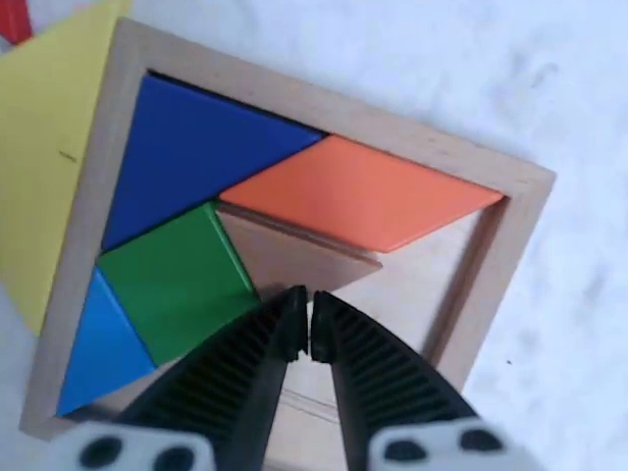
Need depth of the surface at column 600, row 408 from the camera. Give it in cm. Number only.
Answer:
14.3
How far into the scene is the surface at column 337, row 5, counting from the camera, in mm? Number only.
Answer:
123
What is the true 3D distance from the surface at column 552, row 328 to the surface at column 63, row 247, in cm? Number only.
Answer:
14.4
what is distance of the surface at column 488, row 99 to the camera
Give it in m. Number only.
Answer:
0.127
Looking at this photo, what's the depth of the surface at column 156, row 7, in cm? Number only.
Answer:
12.2
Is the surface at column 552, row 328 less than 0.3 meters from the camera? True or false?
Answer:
true
